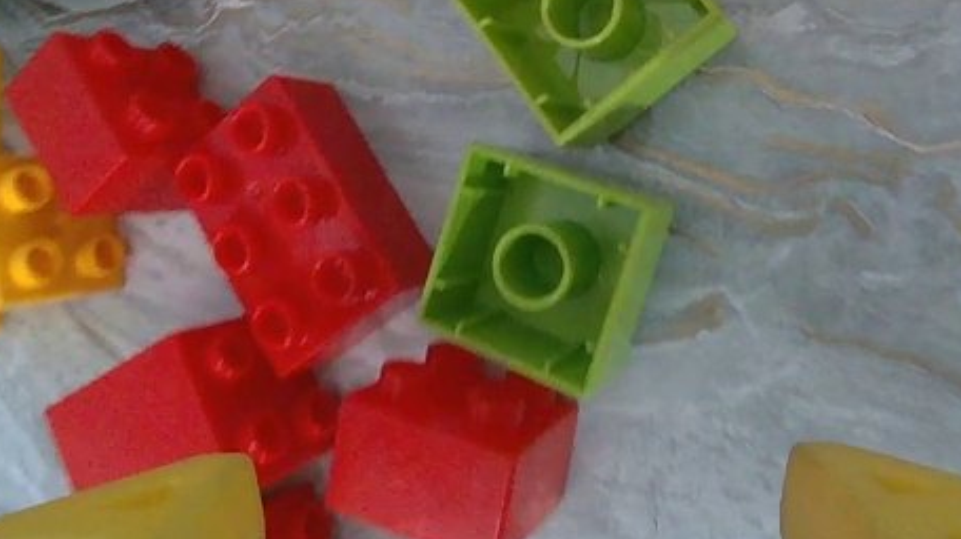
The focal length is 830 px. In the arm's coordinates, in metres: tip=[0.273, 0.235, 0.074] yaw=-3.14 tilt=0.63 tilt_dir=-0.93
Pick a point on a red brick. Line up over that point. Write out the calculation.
Red brick: at (454, 451)
Going straight down, the gripper lands at: (650, 391)
Gap right in the picture ≈ -0.022 m
Gap up in the picture ≈ -0.004 m
Picture right, in the arm's axes = (cos(yaw), sin(yaw)) = (cos(-3.14), sin(-3.14)) = (-1.000, -0.002)
Picture up, in the arm's axes = (-sin(yaw), cos(yaw)) = (0.002, -1.000)
Move = gap right × picture right + gap up × picture up = -0.022 × (-1.000, -0.002) + (-0.004) × (0.002, -1.000) = (0.022, 0.004) m
Target = tip + move = (0.273, 0.235) + (0.022, 0.004) = (0.295, 0.239) m
Distance to move = √(0.022² + 0.004²) = 0.022 m
Lined up before moving (within 0.02 m)? 0.022 ≥ 0.02, so no
